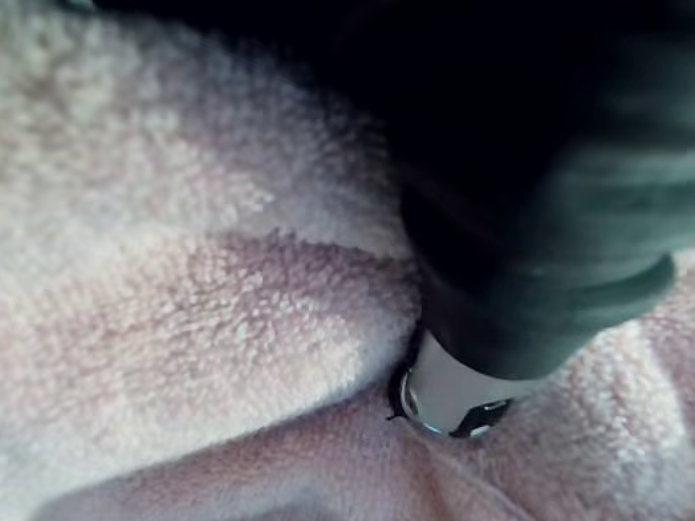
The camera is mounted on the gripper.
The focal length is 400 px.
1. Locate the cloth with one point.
(162, 283)
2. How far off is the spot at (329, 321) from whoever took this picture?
75 mm
